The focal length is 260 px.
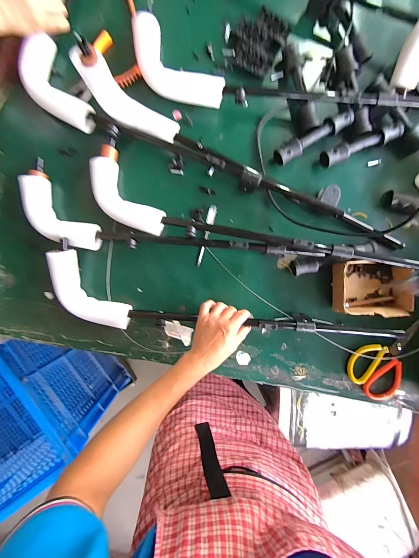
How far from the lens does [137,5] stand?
1.725ft

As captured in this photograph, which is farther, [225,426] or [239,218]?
[225,426]

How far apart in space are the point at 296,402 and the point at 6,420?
4.130 ft

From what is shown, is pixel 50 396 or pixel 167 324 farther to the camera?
pixel 50 396

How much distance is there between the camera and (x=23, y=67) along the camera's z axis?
1.580 feet

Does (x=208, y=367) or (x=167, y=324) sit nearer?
(x=208, y=367)

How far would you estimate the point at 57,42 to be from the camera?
50.8cm

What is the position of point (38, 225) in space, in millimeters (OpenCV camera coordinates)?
(-314, -98, 484)

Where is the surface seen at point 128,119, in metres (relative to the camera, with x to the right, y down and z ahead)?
(-0.149, -0.294, 0.486)

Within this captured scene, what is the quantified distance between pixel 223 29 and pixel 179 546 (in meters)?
0.807

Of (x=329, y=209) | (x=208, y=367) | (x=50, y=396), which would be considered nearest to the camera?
(x=208, y=367)

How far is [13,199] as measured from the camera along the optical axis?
1.739ft

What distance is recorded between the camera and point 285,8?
0.529m

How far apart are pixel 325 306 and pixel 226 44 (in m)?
0.570

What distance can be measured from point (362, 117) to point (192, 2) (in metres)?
0.414

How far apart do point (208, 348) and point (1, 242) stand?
462mm

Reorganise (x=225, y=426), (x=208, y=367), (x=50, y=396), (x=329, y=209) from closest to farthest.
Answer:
(x=208, y=367) < (x=329, y=209) < (x=225, y=426) < (x=50, y=396)

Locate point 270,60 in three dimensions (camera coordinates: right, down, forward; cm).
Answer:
(12.2, -43.8, 53.0)

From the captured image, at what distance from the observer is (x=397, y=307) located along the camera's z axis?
52.8 centimetres

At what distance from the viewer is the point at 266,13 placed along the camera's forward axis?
0.523m

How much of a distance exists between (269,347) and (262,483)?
242mm

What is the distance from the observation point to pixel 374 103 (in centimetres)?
50.7

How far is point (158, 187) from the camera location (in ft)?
1.789
